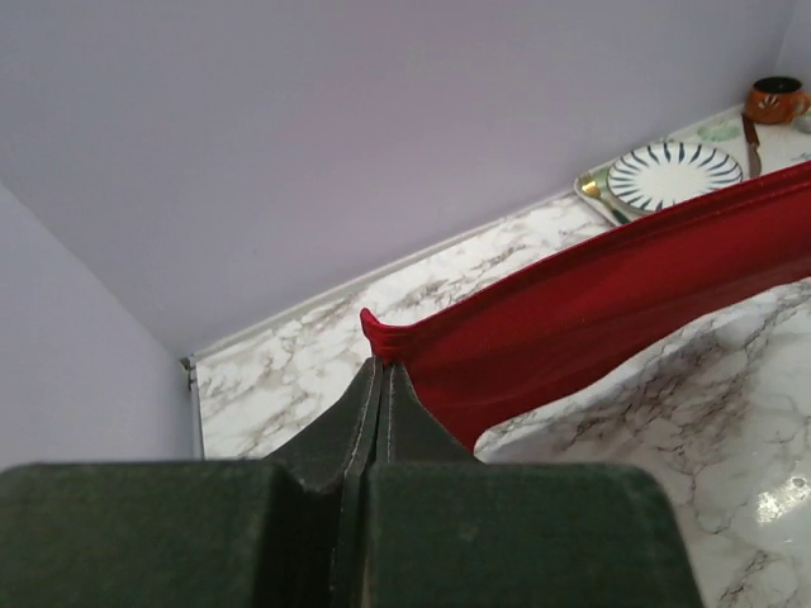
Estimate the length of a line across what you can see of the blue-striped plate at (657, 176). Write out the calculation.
Real span ≈ 20.1 cm
Opposite edges: (612, 192), (725, 152)
Apparent span = √((725 − 612)² + (192 − 152)²) = 120 px
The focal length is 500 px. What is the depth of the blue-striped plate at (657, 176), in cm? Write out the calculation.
Depth = focal length × real span ÷ apparent span = 500 × 20.1 ÷ 120 = 83.8 cm
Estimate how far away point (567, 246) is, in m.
0.803
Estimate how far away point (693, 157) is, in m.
0.850
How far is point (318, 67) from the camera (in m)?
0.616
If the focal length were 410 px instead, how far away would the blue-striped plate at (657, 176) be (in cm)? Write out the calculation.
Depth = focal length × real span ÷ apparent span = 410 × 20.1 ÷ 120 = 68.7 cm
